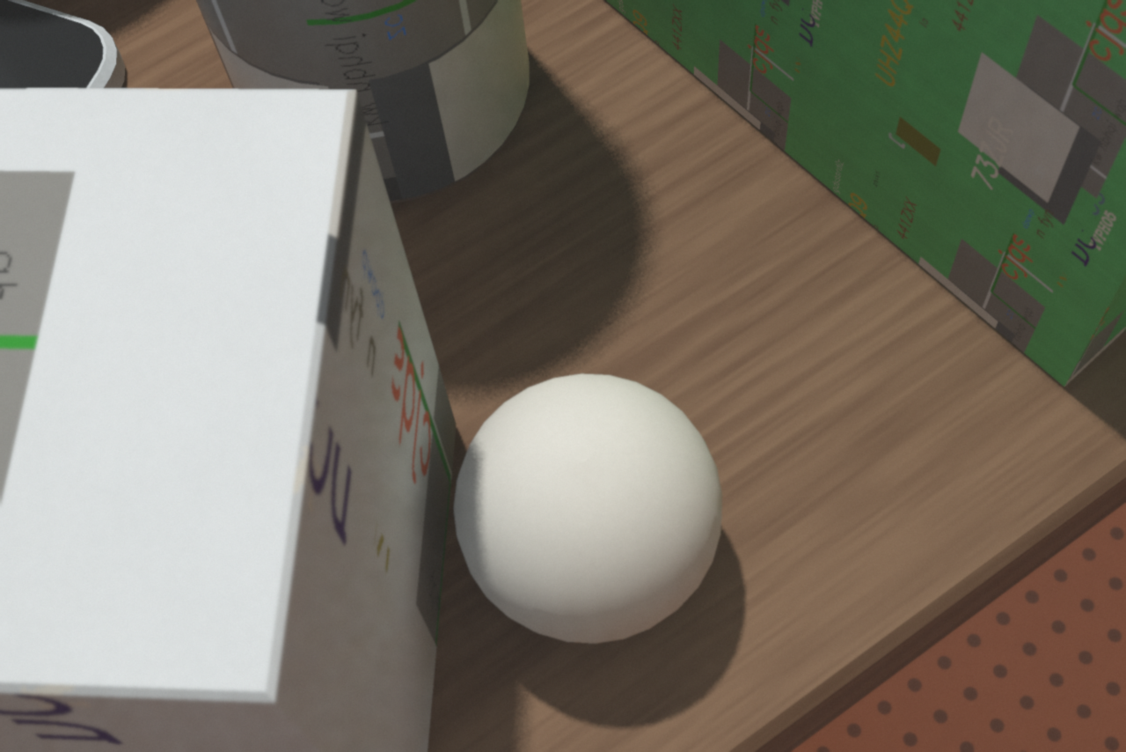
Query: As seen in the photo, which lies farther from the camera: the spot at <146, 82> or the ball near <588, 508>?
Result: The spot at <146, 82>
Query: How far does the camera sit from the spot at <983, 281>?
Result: 25.1 cm
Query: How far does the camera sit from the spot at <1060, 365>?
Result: 24.9 cm
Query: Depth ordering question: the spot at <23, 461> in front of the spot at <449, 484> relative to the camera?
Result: Yes
